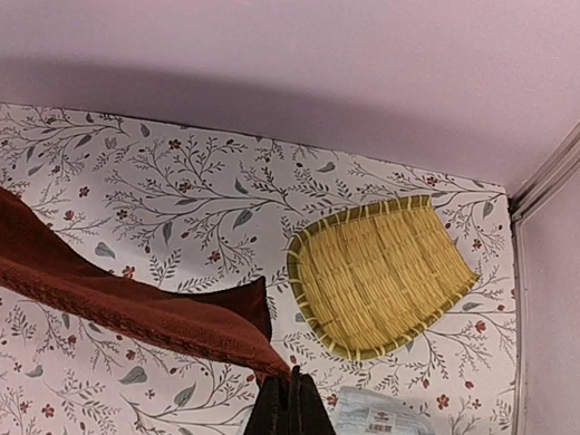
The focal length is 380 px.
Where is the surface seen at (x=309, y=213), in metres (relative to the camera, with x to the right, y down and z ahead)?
(0.025, -0.005, 0.478)

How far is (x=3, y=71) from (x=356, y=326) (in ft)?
2.151

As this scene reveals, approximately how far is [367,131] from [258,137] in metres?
0.155

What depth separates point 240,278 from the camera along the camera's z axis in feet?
1.424

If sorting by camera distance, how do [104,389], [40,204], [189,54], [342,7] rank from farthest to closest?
[40,204] > [189,54] > [104,389] > [342,7]

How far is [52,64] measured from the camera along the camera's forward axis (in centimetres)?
45.0

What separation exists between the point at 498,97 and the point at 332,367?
0.357 meters

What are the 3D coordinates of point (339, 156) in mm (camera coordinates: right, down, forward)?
(69, -84, 521)

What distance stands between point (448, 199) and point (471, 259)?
0.301 feet

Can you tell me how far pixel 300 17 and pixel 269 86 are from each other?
4.34 inches

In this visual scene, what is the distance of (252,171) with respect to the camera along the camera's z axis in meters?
0.502

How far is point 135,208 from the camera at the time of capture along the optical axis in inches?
18.36

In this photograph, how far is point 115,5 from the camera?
1.171ft

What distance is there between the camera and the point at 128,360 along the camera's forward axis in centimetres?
37.9

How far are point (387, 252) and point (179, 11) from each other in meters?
0.367

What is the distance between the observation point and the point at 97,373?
0.368m

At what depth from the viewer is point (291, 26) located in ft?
1.180

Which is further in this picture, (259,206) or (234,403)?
(259,206)

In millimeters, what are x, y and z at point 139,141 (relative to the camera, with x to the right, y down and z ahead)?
(-219, -110, 516)

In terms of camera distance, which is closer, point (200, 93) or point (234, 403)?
point (234, 403)

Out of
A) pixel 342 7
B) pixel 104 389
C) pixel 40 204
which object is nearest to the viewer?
pixel 342 7

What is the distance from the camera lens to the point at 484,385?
0.384m
